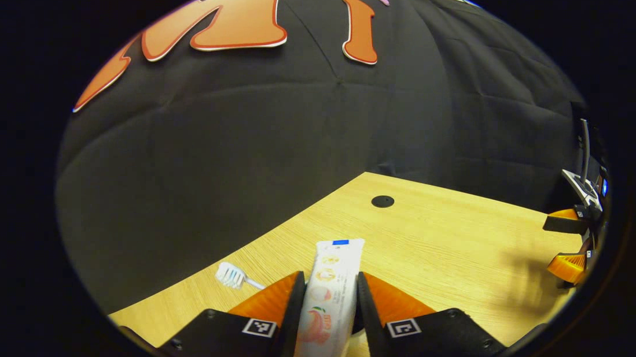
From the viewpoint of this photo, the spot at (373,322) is 2.4 inches away.
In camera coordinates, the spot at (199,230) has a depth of 10.0 inches.
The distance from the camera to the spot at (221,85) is 8.2 inches.
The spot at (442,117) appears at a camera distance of 26.6 inches.
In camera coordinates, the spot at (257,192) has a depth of 12.7 inches.
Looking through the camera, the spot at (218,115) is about 8.9 inches away.
